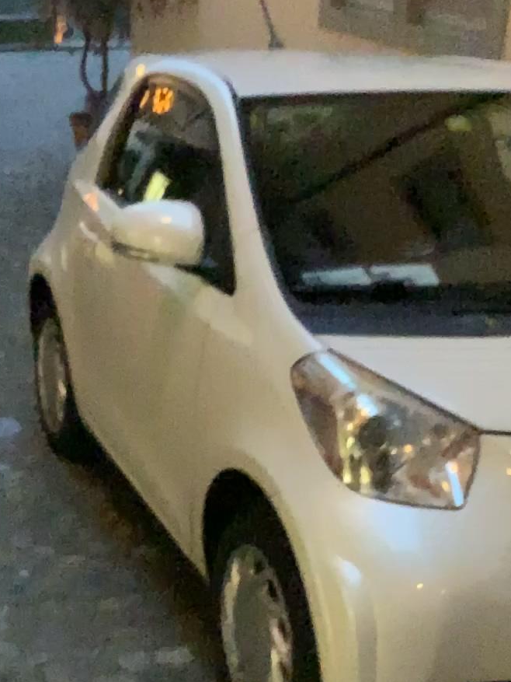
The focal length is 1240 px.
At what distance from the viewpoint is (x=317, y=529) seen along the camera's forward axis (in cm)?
246

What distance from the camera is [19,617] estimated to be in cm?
334

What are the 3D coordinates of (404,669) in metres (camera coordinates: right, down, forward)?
(0.29, 0.64, 2.39)

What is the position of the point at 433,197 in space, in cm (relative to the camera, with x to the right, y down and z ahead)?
(62, -50, 443)

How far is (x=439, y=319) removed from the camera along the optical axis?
9.36 ft

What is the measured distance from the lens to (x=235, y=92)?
11.9ft

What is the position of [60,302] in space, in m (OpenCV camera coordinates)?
(-0.66, -0.13, 4.20)

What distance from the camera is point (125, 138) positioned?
406 centimetres

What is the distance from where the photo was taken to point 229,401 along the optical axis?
9.31 ft

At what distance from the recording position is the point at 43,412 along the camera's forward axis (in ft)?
14.7

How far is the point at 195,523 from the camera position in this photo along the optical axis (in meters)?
3.18

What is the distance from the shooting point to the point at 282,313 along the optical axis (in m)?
2.76
